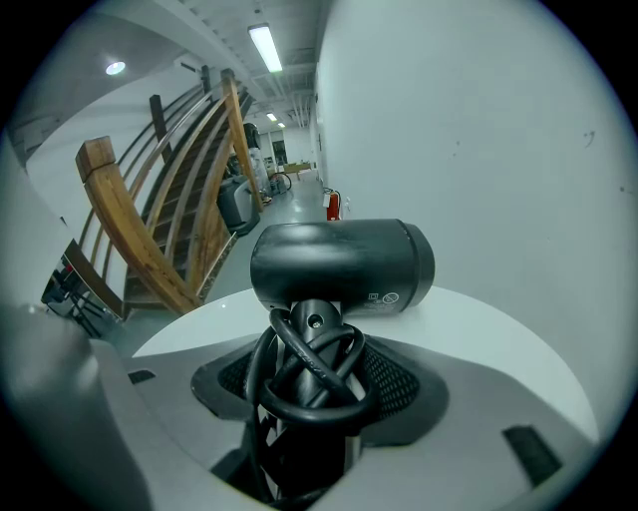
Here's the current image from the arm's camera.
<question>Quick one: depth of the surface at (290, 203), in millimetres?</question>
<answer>2683 mm</answer>
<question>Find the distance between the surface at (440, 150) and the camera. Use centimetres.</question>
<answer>24.3 cm</answer>
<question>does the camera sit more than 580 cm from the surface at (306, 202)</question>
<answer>no</answer>
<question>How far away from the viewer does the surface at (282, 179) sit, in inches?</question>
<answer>123.7 in</answer>
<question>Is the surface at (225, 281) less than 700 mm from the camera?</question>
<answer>no</answer>
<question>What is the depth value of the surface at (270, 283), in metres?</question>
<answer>0.100 m</answer>
